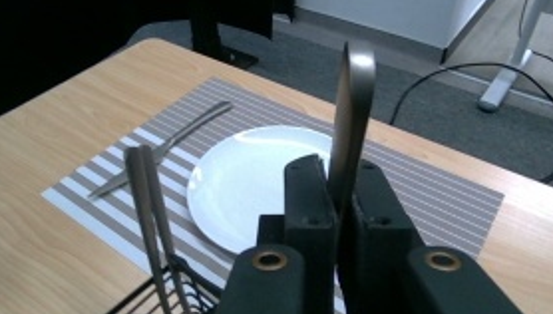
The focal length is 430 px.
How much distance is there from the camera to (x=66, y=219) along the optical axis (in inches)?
19.03

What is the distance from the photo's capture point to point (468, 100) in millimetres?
1655

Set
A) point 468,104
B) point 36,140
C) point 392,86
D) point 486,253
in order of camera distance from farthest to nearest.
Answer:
point 392,86 > point 468,104 > point 36,140 > point 486,253

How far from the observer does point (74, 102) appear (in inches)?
25.59

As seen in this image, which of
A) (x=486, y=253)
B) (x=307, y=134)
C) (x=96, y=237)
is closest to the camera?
(x=486, y=253)

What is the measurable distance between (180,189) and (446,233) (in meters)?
0.301

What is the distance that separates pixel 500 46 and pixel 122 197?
1924mm

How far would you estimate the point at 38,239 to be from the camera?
0.465 metres

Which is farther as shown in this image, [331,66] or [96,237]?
[331,66]

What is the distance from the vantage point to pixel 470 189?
0.490 metres

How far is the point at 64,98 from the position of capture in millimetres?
660

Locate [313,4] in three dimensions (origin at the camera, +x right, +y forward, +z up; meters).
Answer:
(0.176, 2.054, 0.720)

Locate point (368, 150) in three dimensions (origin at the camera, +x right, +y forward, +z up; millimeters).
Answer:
(118, 547, 9)

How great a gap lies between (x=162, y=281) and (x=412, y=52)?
5.918 feet

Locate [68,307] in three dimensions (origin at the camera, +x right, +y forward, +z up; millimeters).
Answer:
(-193, 405, -140)

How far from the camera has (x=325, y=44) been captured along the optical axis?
6.656 feet

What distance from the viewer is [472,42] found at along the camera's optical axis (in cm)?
195.5

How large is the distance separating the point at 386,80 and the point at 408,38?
23.8 centimetres

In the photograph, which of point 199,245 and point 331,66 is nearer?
point 199,245

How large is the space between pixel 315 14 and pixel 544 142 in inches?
45.11

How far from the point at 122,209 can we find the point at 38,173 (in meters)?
0.135

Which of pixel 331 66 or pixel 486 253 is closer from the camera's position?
pixel 486 253

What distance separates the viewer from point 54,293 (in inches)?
16.40
